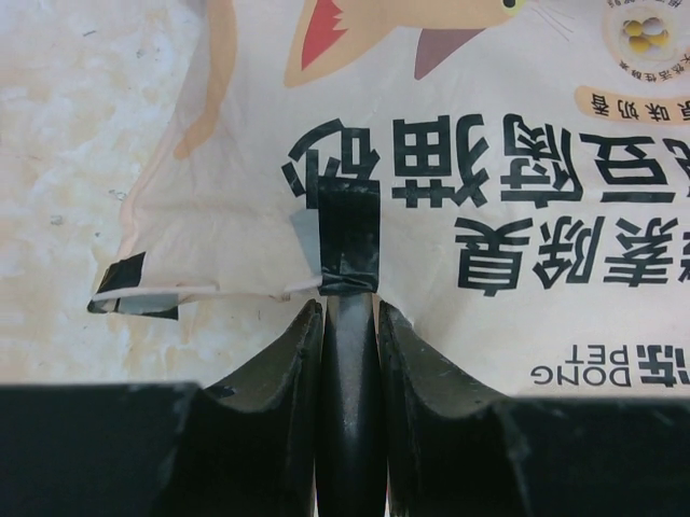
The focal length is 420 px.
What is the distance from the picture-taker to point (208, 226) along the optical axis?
140 mm

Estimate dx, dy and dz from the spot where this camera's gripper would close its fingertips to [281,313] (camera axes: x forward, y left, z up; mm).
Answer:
(81, 38, -11)

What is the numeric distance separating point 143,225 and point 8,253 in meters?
0.146

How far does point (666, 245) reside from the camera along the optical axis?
136 millimetres

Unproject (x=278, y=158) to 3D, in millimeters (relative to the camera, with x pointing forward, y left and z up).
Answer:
(129, 22, 31)

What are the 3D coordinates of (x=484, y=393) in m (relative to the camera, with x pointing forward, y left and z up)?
(0.077, -0.025, -0.025)

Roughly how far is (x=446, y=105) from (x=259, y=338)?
0.160 m

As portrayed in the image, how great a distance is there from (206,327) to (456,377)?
17.8 cm

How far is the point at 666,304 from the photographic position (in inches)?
5.53

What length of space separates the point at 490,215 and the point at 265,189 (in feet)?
0.224

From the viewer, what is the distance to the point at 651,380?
0.138 m

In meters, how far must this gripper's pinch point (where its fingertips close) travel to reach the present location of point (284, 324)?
0.090

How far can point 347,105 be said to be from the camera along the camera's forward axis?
0.125m

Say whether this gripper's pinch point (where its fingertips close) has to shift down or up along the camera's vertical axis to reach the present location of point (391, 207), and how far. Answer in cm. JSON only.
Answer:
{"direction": "up", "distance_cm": 3.4}

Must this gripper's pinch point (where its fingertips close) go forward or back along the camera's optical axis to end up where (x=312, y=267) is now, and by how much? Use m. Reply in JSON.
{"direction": "back", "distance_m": 0.021}

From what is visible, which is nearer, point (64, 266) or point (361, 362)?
point (361, 362)

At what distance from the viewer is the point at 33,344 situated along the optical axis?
0.236 m

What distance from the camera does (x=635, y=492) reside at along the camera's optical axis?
0.029m

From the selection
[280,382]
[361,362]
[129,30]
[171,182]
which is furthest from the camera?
[129,30]

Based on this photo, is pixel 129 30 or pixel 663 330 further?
pixel 129 30

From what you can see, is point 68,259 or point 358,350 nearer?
point 358,350

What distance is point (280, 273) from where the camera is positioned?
0.130 m

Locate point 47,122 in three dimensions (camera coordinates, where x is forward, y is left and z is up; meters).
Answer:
(0.233, 0.169, 0.077)

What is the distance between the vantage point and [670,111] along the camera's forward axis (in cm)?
14.5

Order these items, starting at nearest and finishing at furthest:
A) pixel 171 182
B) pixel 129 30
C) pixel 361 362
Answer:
pixel 361 362, pixel 171 182, pixel 129 30

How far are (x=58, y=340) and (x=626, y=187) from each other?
280mm
